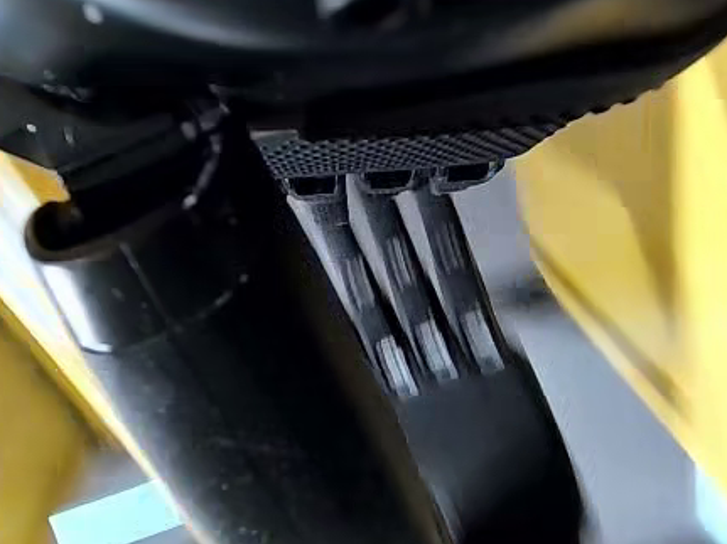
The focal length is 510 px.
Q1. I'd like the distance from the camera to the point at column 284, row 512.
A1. That's 3.0 in.

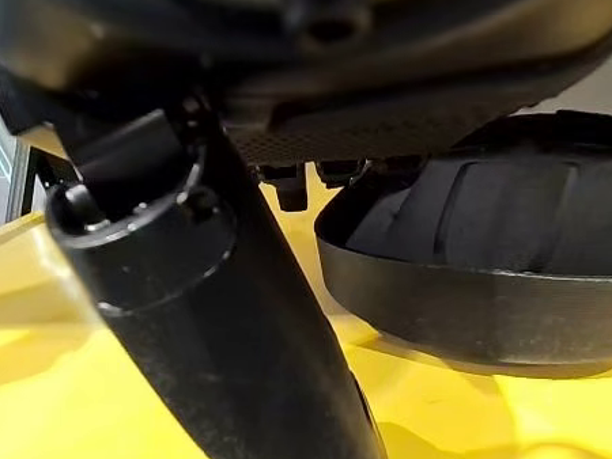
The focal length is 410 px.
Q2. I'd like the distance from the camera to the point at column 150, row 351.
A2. That's 2.4 in.

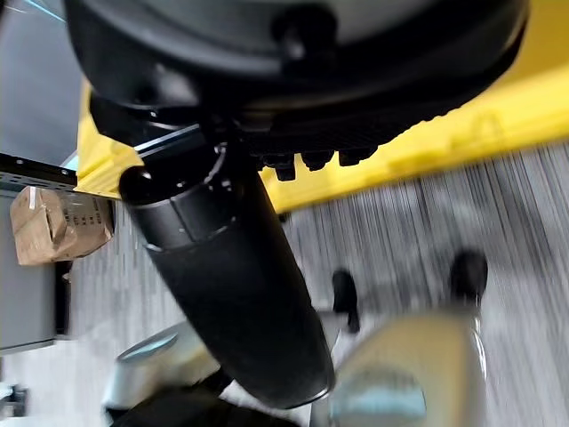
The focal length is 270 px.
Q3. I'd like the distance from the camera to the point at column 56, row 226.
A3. That's 50.9 in.

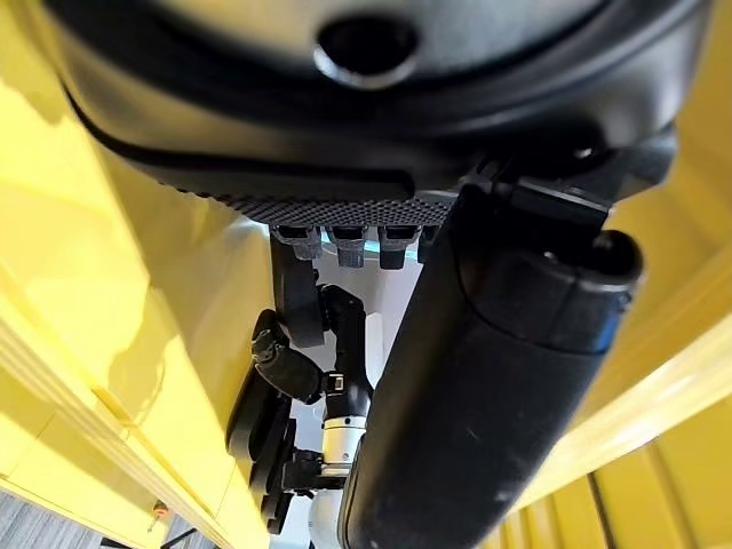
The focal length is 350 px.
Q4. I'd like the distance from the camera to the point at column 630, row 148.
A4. That's 2.1 in.

